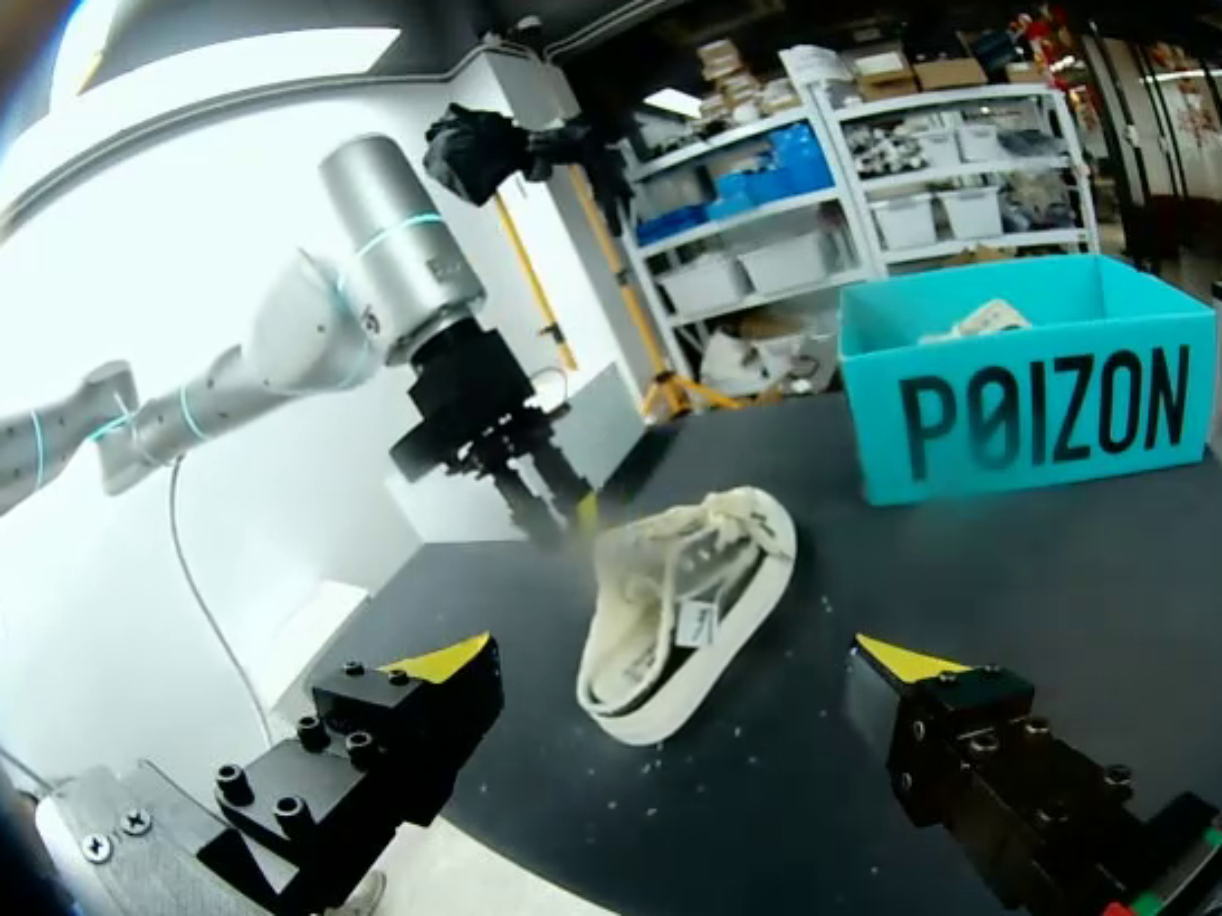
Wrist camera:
After a horizontal flip of the picture, would the shoe sit further to the right or left than the teal shoebox?
Answer: Right
If you read the photo like a line of Hebrew text, does the teal shoebox come after or before the middle?
Answer: Before
